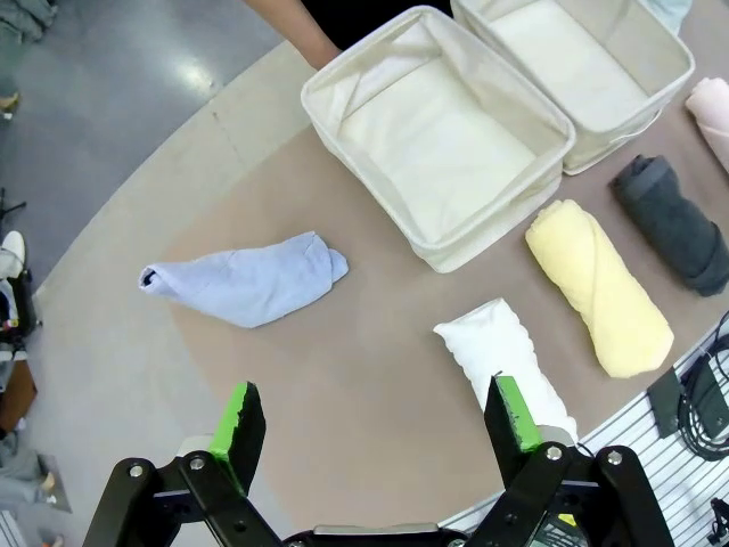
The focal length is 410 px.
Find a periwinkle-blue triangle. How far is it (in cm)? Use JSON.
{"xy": [244, 280], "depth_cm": 49.1}
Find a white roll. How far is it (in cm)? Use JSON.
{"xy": [500, 353], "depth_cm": 44.5}
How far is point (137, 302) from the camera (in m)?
1.720
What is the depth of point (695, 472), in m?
0.521
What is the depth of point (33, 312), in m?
1.973
